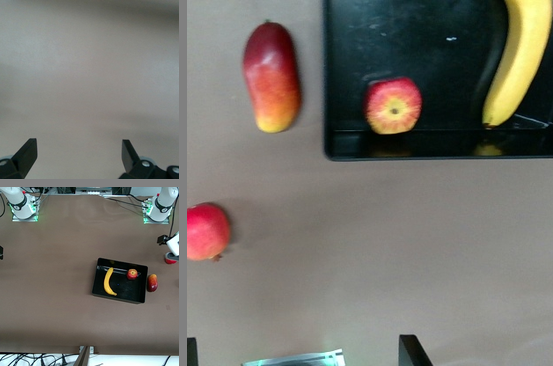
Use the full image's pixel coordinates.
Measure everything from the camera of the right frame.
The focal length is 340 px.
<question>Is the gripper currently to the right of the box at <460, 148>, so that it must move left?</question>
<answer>no</answer>
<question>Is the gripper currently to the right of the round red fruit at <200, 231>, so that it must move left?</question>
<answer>yes</answer>
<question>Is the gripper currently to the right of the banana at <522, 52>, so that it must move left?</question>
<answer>no</answer>
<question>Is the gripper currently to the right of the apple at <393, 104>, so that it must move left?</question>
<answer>no</answer>
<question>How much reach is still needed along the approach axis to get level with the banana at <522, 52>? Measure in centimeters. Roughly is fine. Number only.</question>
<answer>24</answer>
